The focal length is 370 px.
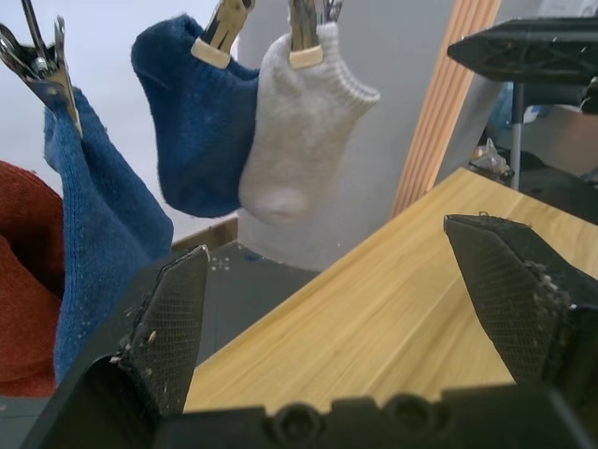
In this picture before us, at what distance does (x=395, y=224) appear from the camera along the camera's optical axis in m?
0.416

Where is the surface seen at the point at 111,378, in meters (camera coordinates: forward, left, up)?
(0.061, 0.032, -0.026)

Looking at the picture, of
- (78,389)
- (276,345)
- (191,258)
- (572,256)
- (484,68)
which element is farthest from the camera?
(572,256)

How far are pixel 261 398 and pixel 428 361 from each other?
12.8cm

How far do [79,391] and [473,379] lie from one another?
11.05 inches

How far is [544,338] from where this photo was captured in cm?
6.5

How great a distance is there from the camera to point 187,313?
86 mm

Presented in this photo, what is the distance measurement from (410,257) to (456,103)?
18.5 centimetres

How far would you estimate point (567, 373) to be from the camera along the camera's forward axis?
62 millimetres

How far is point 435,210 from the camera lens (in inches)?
17.51

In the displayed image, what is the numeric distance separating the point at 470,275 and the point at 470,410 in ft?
0.160

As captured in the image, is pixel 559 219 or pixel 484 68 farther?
pixel 559 219

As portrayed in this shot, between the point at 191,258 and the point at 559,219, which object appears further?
the point at 559,219

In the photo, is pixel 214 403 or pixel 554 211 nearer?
pixel 214 403

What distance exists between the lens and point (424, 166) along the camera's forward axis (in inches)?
17.83

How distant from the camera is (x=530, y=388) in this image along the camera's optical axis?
54mm

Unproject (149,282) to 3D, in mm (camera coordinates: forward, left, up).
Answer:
(76, 31, -13)

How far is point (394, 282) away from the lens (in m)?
0.340

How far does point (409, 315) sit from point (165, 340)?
27.0 cm

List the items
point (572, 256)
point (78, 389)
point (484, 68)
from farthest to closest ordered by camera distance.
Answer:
point (572, 256) → point (484, 68) → point (78, 389)

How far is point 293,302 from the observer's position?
308mm

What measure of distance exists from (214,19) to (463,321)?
291mm

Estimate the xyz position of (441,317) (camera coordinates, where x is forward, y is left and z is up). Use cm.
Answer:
(30.9, -11.9, -8.1)
